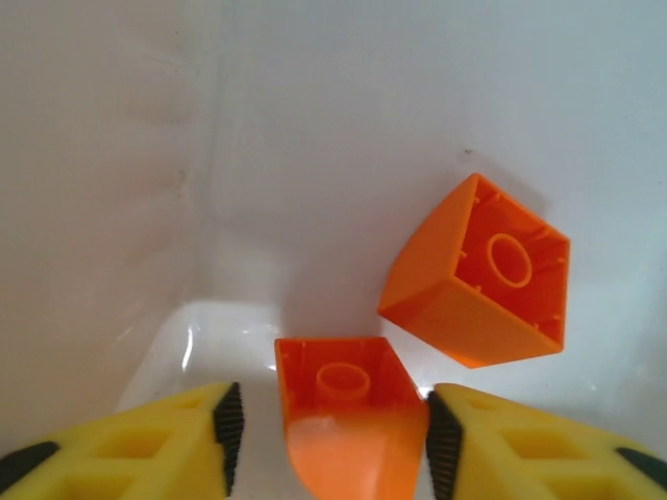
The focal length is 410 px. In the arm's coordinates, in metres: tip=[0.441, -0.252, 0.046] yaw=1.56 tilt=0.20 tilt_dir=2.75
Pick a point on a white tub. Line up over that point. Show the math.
White tub: pixel (313, 125)
Where the gripper would land: (333, 402)
Gap right in the image ≈ -0.002 m
Gap up in the image ≈ 0.062 m
Image right, in the arm's axes = (cos(yaw), sin(yaw)) = (cos(1.56), sin(1.56)) = (0.011, 1.000)
Image up, in the arm's axes = (-sin(yaw), cos(yaw)) = (-1.000, 0.011)
Move = gap right × image right + gap up × image up = -0.002 × (0.011, 1.000) + 0.062 × (-1.000, 0.011) = (-0.062, -0.001) m
New position = tip + move = (0.441, -0.252) + (-0.062, -0.001) = (0.379, -0.253) m
Distance to move = √((-0.062)² + (-0.001)²) = 0.062 m
Lined up before the move (within 0.02 m)? 0.062 ≥ 0.02, so no
